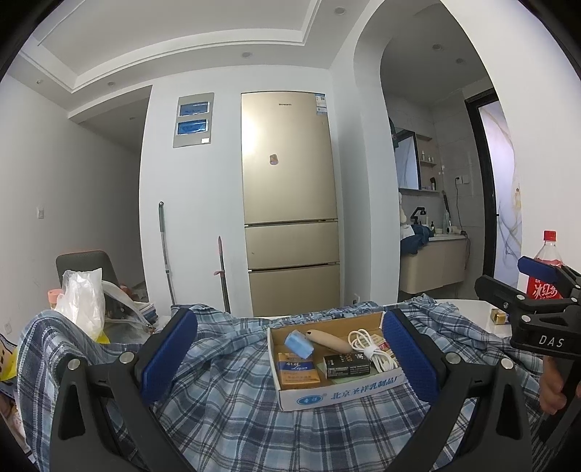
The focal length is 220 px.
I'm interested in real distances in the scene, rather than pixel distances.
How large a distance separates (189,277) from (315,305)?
3.353ft

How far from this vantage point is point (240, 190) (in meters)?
1.64

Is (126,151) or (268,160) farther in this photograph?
(126,151)

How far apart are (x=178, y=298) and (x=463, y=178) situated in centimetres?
282.6

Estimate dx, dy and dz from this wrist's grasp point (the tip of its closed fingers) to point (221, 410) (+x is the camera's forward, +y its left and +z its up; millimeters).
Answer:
(82, 86, -172)

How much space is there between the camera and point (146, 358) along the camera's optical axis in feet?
0.21

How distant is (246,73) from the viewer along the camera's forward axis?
1539mm

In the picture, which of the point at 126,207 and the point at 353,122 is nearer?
the point at 353,122

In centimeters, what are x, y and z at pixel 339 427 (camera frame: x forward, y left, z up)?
(18.9, -5.6, -21.0)

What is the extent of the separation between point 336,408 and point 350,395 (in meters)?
0.03

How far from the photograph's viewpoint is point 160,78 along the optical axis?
55.26 inches

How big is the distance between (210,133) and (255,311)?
1389mm

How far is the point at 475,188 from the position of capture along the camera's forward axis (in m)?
1.50

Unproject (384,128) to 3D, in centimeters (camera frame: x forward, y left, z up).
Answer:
(132.1, -65.8, 82.2)

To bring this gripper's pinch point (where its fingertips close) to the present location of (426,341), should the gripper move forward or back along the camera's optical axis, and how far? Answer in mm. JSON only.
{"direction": "back", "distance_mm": 56}

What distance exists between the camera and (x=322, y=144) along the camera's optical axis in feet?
3.92

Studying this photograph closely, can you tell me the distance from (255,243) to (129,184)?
3.17 meters

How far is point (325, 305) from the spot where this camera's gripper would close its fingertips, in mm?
1212

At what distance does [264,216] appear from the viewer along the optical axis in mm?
1187

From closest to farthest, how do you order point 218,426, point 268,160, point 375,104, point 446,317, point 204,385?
point 218,426 < point 204,385 < point 446,317 < point 268,160 < point 375,104

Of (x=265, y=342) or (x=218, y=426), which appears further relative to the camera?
(x=265, y=342)

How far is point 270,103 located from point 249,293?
1367 millimetres

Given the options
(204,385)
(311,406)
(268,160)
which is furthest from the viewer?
(268,160)

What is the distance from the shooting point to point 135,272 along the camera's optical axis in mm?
3021

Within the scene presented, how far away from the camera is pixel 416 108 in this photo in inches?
70.83

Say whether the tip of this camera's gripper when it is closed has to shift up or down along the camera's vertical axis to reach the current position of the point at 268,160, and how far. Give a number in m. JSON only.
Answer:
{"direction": "up", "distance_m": 0.497}

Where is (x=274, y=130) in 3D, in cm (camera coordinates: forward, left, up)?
(114.8, 9.3, 64.7)
